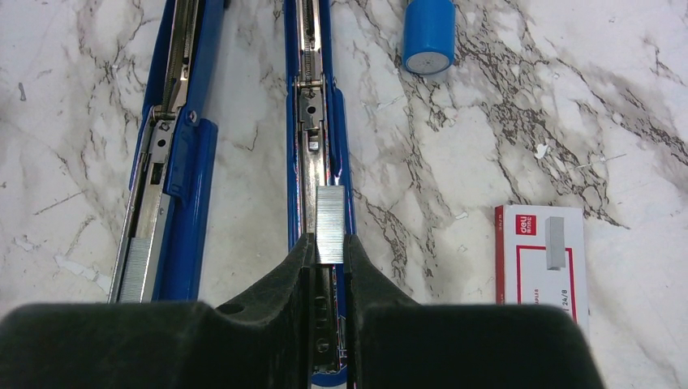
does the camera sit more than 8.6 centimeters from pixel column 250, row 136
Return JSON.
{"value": true}
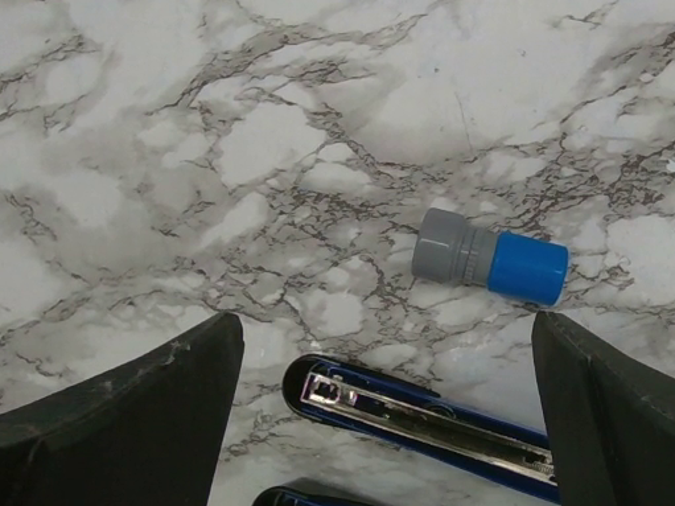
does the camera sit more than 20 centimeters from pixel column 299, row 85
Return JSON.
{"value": true}
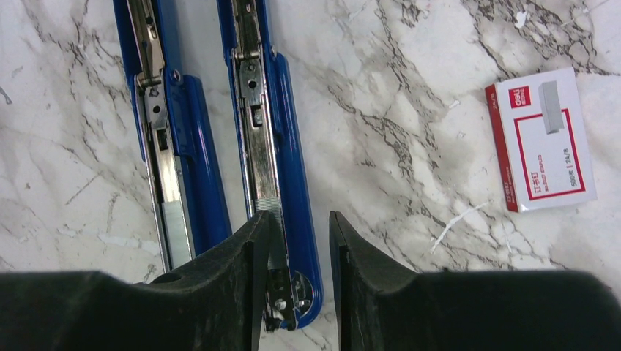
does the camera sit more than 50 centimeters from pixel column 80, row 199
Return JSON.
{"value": false}
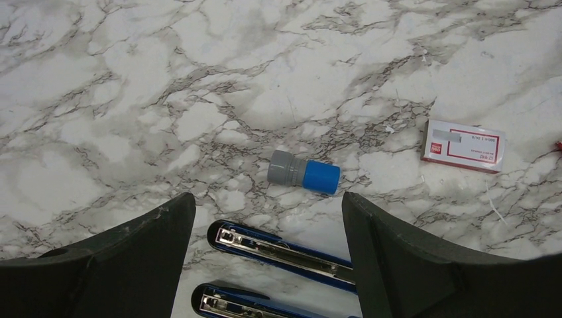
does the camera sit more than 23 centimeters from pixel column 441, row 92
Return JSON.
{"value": true}
